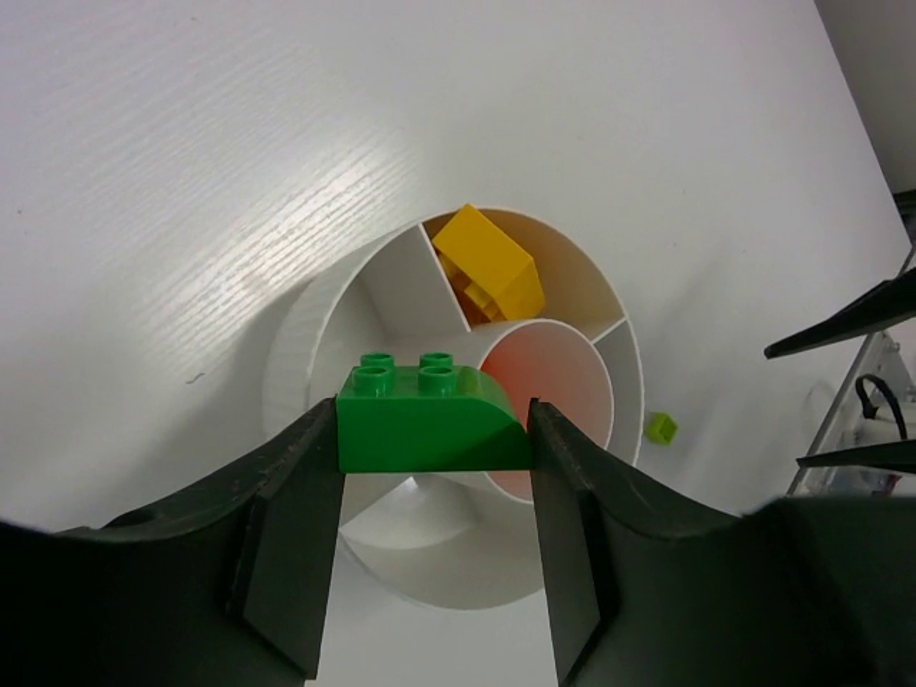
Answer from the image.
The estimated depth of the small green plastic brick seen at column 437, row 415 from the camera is 13.2 centimeters.
